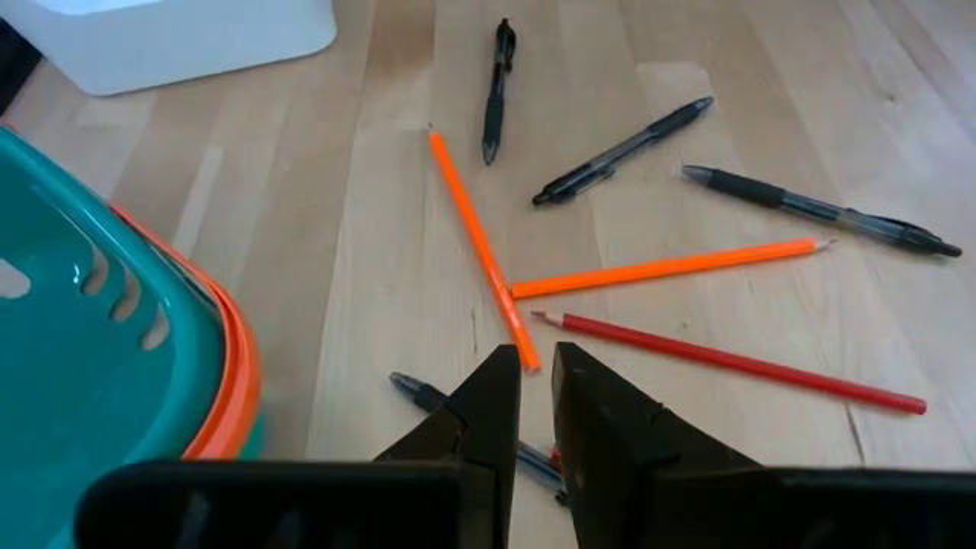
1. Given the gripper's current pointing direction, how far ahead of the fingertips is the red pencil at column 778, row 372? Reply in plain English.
Close to 98 millimeters.
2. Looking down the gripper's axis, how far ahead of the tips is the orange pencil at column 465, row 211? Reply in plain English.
The orange pencil at column 465, row 211 is 173 millimeters ahead.
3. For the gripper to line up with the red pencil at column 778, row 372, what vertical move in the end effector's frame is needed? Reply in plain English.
Estimate: 60 millimeters down.
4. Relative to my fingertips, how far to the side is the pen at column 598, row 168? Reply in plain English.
Roughly 50 millimeters right for the pen at column 598, row 168.
